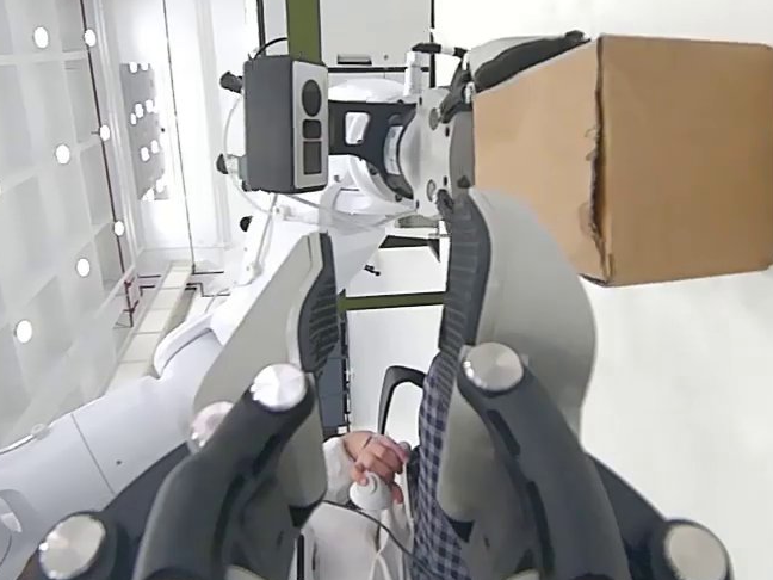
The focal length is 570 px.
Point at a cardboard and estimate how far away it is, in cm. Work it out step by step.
Location: (643, 149)
Edge pixels: (625, 37), (625, 284)
Apparent span = 284 − 37 = 247 px
Actual span ≈ 8.2 cm
Depth = focal length × actual span ÷ apparent span = 570 × 8.2 ÷ 247 = 18.9 cm
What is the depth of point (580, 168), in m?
0.194
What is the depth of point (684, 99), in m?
0.192
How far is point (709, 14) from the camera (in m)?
0.235
